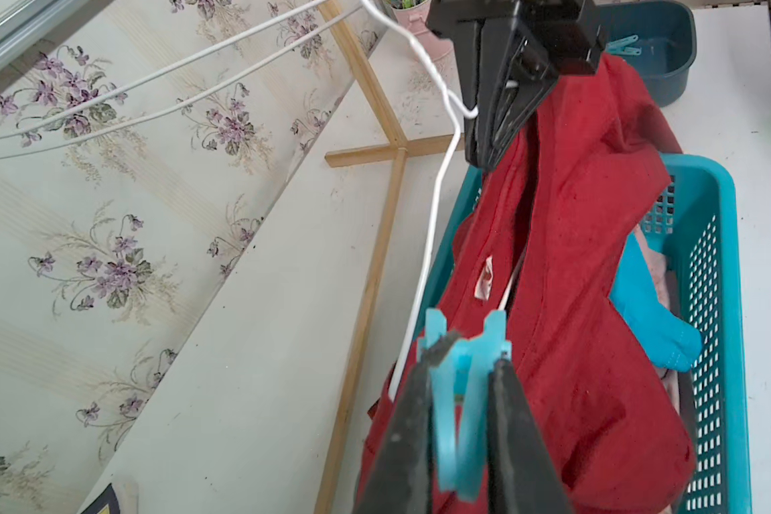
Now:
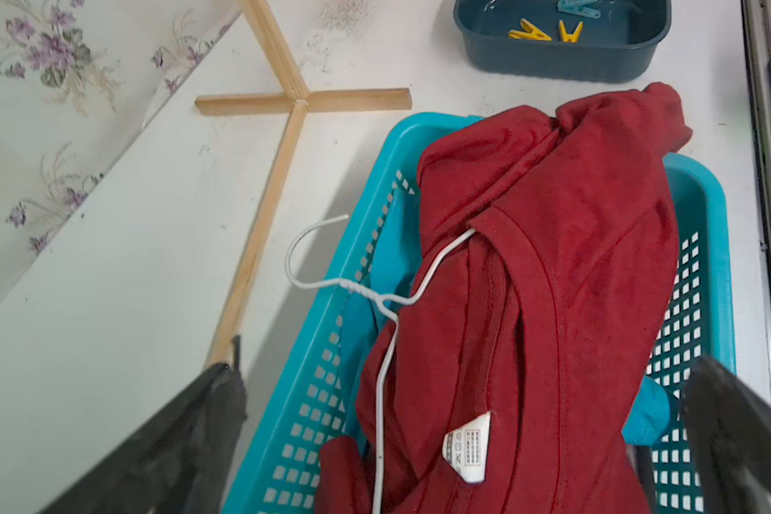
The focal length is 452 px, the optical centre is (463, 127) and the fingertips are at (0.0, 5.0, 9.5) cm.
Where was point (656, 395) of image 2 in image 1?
[684, 328]
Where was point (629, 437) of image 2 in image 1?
[655, 356]
